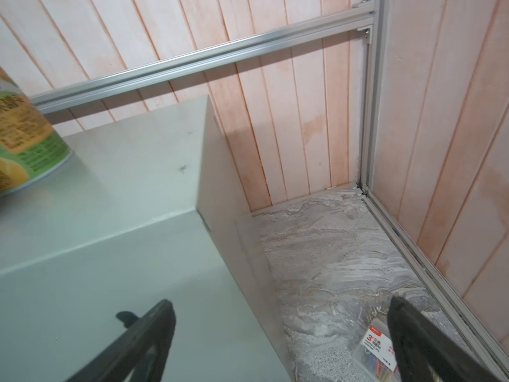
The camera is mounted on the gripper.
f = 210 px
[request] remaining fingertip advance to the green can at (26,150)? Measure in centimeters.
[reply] About 10.5 cm.
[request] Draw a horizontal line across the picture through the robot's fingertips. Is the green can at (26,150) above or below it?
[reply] The green can at (26,150) appears above the robot's fingertips in the picture.
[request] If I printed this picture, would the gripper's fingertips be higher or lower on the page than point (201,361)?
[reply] The gripper's fingertips are higher in the picture.
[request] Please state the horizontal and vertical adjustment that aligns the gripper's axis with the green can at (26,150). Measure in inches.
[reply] Move the gripper 7.7 in to the left and 1.4 in up.
